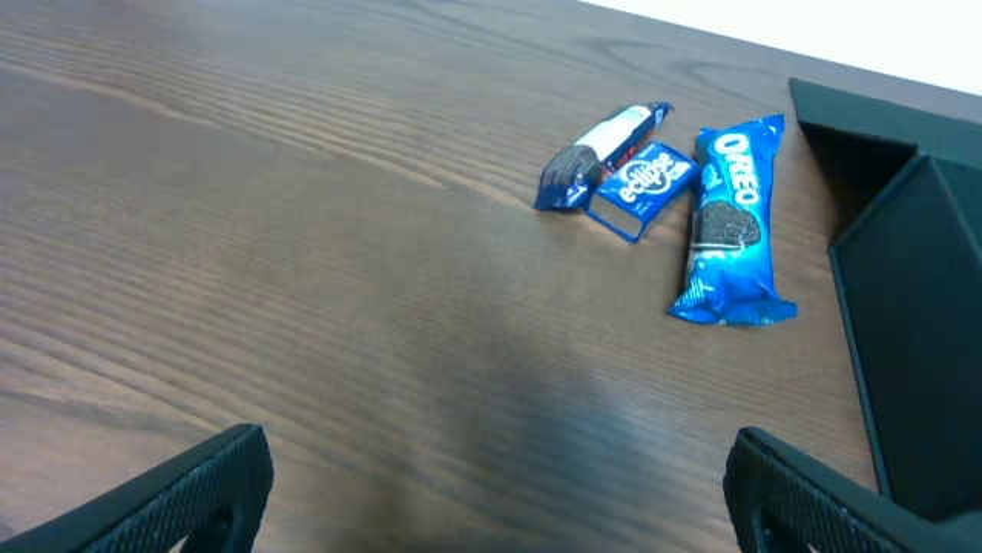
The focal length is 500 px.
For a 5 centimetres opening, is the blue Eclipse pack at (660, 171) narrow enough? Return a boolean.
True
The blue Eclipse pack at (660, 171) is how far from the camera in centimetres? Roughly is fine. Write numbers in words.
Thirty-two centimetres.
